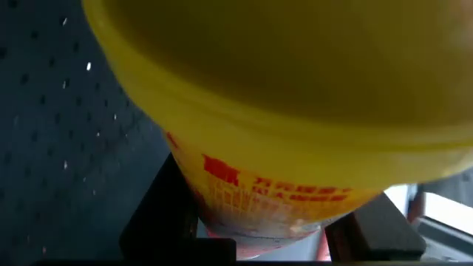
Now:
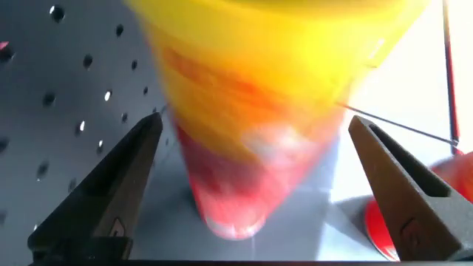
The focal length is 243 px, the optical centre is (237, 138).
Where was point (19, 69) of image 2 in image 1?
[91, 74]
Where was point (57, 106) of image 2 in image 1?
[99, 90]
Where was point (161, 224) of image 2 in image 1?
[141, 171]
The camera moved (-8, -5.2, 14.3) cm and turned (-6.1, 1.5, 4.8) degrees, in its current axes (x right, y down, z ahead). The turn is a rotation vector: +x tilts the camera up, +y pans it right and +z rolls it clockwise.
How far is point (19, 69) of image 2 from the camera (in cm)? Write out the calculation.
In image 1: (91, 74)
Lens distortion: small
Without the rotation = (91, 74) rotated by (6.1, -1.5, -4.8) degrees = (71, 58)
Disparity in x = 71 - 19 = 52 px
Pixels from centre = 71 - 237 = -166 px
Depth = (focal length · move right - pixels from centre · move ahead) / disparity = (243 · (-8) - (-166) · 14.3) / 52 = (-1944 - (-2373.8)) / 52 = 429.8 / 52 = 8.3 cm
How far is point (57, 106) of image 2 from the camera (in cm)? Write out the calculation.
In image 1: (99, 90)
Lens distortion: small
Without the rotation = (99, 90) rotated by (6.1, -1.5, -4.8) degrees = (82, 74)
Disparity in y = 74 - 106 = -32 px
Pixels from centre = 74 - 138 = -64 px
Depth = (focal length · move down - pixels from centre · move ahead) / disparity = (243 · (-5.2) - (-64) · 14.3) / (-32) = (-1263.6 - (-915.2)) / (-32) = -348.4 / (-32) = 10.9 cm
